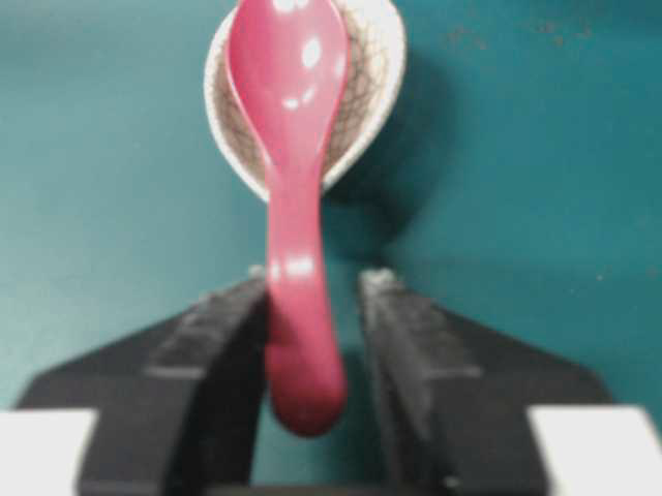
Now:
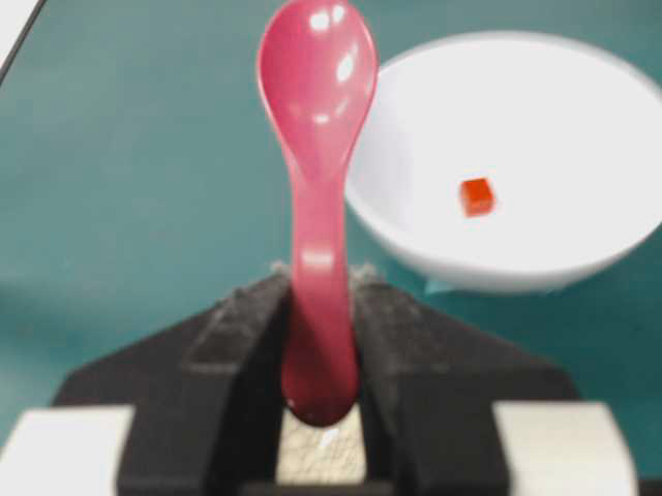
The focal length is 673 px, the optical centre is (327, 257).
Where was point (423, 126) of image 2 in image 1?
out of view
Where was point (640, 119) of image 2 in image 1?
out of view
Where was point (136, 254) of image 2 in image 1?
out of view
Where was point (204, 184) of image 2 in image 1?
out of view
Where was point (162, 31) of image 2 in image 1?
out of view
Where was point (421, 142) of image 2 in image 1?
out of view
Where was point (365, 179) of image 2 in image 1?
out of view
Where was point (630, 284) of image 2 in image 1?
out of view
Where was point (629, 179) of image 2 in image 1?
out of view
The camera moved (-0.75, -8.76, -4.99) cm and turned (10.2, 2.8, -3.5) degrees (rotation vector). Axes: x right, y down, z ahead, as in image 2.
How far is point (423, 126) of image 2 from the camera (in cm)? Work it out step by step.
In image 1: out of view, so can't triangulate
Depth ~ 36.8 cm
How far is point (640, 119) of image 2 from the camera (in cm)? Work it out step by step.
In image 1: out of view, so can't triangulate
Depth ~ 32.3 cm
